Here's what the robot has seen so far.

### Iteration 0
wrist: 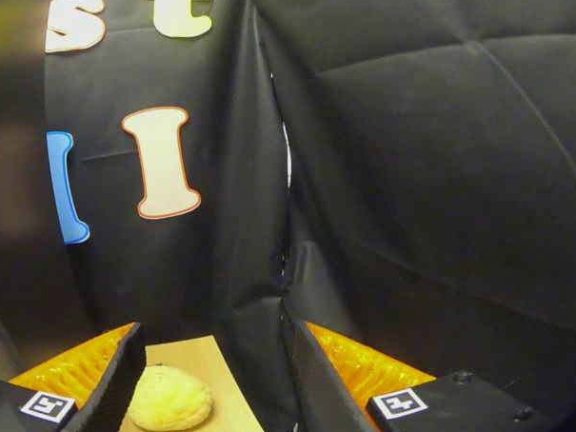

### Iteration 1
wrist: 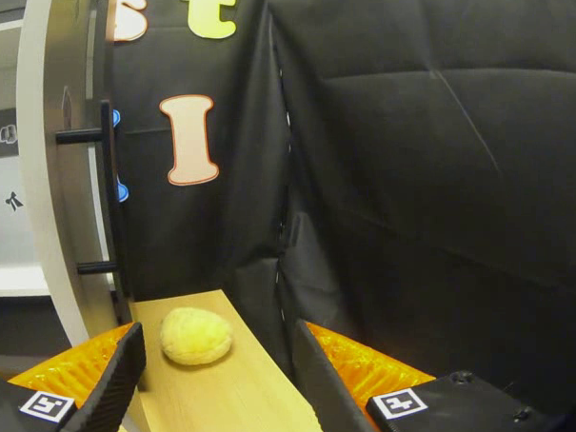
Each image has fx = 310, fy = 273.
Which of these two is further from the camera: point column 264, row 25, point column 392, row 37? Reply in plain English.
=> Point column 264, row 25 is further.
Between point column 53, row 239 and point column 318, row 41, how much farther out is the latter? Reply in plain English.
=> 59.8 centimeters farther.
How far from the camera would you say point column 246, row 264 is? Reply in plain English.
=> It's roughly 105.2 centimeters from the lens.
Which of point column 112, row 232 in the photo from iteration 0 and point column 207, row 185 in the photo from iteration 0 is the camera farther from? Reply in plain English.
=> Looks like point column 207, row 185 in the photo from iteration 0.
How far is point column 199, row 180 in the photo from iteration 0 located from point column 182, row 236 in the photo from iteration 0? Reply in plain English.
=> My estimate is 17.0 centimeters.
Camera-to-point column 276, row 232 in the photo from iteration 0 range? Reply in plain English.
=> I'd say 83.7 centimeters.
